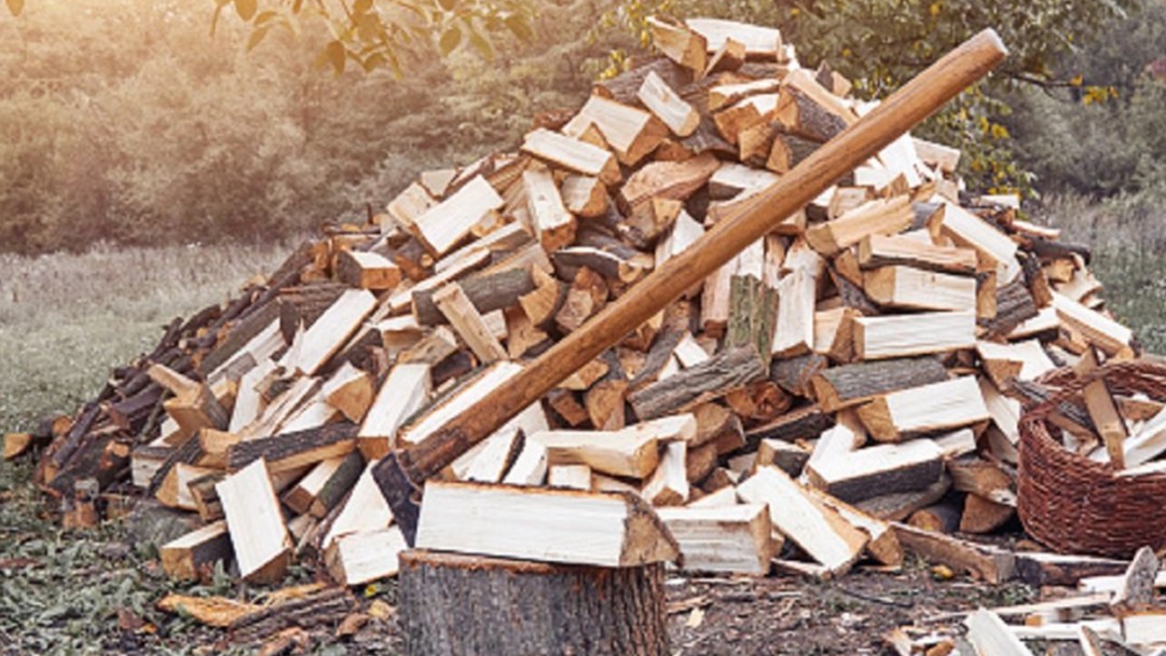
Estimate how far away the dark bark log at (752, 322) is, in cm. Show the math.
Edges: (772, 287), (765, 369)
True span ≈ 30.3 cm
Span in pixels = √((772 − 765)² + (369 − 287)²) = 82 px
Focal length ≈ 1200 px
Depth = focal length × true span / span in pixels = 1200 × 30.3 / 82 = 443.4 cm
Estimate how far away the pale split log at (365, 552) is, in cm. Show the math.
Edges: (324, 564), (408, 546)
True span ≈ 28.5 cm
Span in pixels = √((408 − 324)² + (564 − 546)²) = 86 px
Depth = focal length × true span / span in pixels = 1200 × 28.5 / 86 = 397.7 cm
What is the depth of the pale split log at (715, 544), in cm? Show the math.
Edges: (665, 526), (772, 527)
True span ≈ 33.2 cm
Span in pixels = √((772 − 665)² + (527 − 526)²) = 107 px
Depth = focal length × true span / span in pixels = 1200 × 33.2 / 107 = 372.3 cm
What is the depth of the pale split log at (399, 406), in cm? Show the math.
Edges: (425, 364), (366, 460)
True span ≈ 42.3 cm
Span in pixels = √((425 − 366)² + (460 − 364)²) = 113 px
Depth = focal length × true span / span in pixels = 1200 × 42.3 / 113 = 449.2 cm
